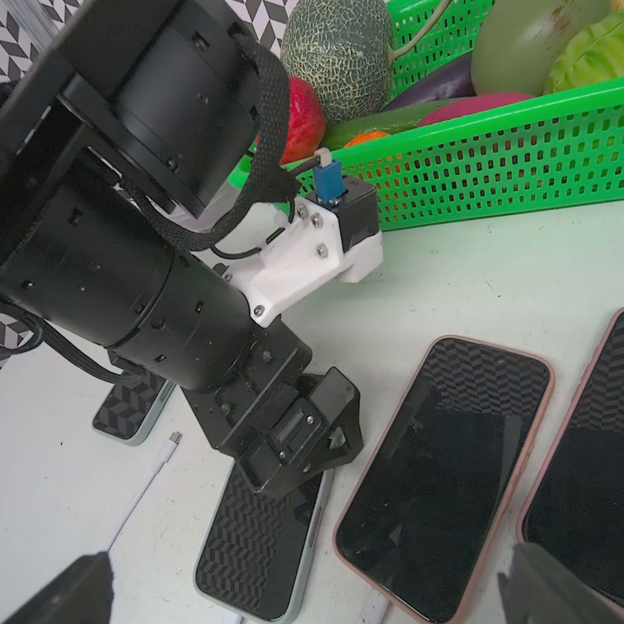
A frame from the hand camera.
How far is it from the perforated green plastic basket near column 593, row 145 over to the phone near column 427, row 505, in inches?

roughly 9 in

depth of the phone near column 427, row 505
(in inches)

roughly 8 in

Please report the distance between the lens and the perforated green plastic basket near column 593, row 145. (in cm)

roughly 24 cm

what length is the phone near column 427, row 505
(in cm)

roughly 14 cm

